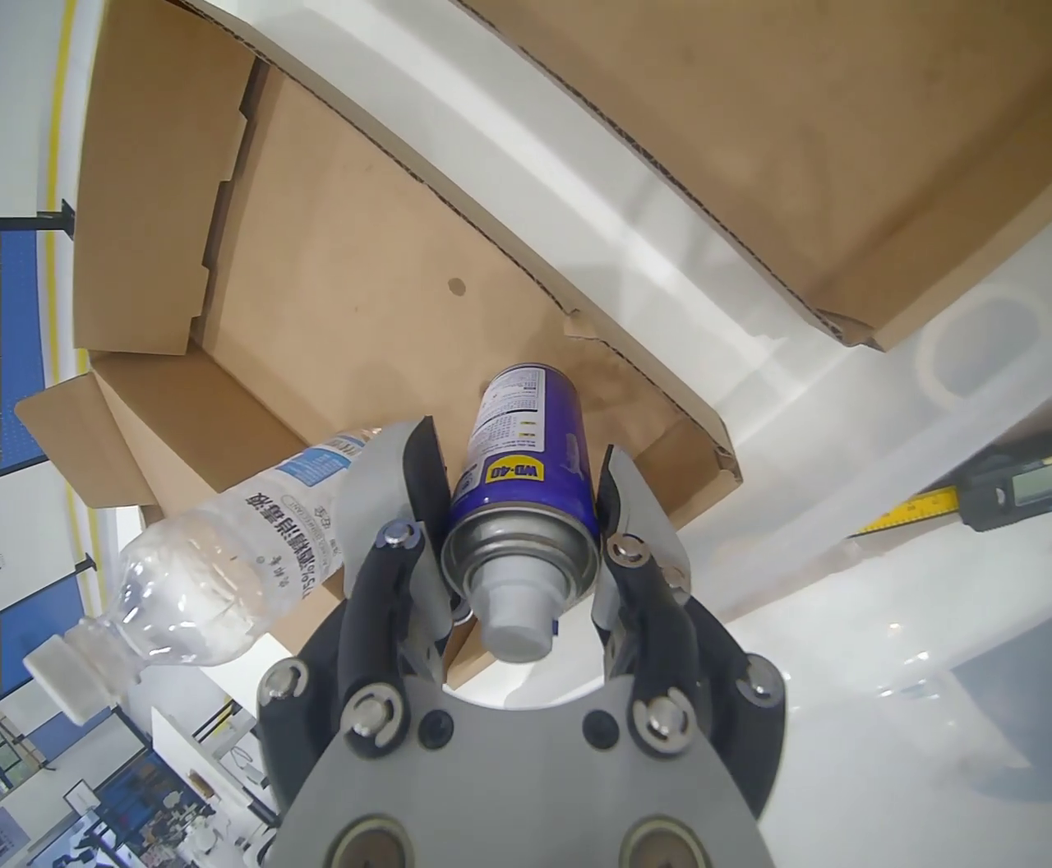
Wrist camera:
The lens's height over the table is 8 in.
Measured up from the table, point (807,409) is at 0 in.
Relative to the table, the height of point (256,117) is 0 in.
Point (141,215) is 2 in above the table.
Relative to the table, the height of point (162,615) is 6 in.
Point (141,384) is 2 in above the table.
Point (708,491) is 3 in above the table.
